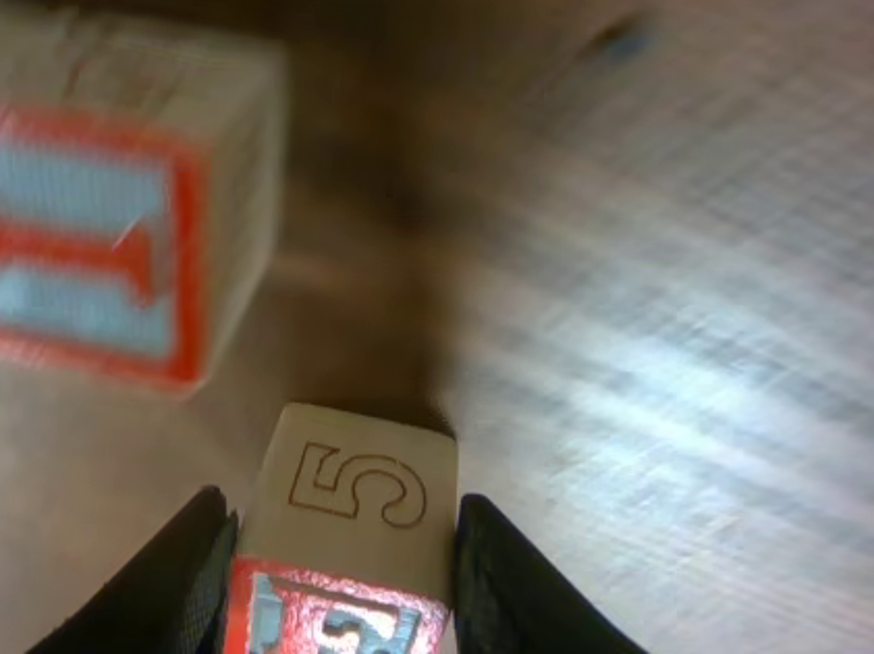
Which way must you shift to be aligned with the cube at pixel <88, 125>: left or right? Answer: In this image, the cube at pixel <88, 125> sits on the gripper's left.
